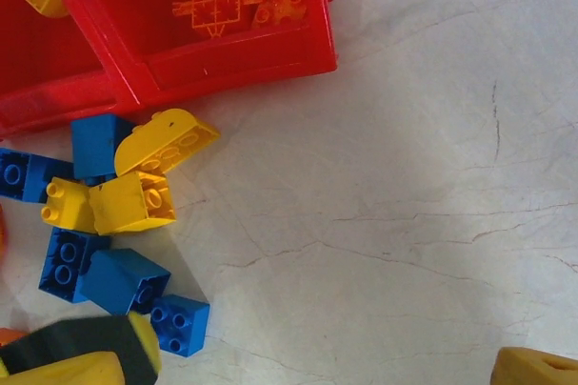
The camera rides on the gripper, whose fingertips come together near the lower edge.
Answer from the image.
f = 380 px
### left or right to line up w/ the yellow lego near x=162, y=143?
left

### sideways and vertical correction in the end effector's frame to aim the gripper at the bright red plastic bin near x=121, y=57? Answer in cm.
10.2 centimeters left, 6.7 centimeters up

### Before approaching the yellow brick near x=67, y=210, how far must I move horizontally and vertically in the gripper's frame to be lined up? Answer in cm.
15.9 centimeters left, 2.6 centimeters down

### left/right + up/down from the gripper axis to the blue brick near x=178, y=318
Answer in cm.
7.9 centimeters left, 8.1 centimeters down

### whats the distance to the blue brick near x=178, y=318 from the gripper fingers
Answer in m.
0.163 meters

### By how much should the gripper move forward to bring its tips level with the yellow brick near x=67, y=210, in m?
0.161 meters

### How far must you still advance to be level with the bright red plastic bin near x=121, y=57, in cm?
16.0 centimeters

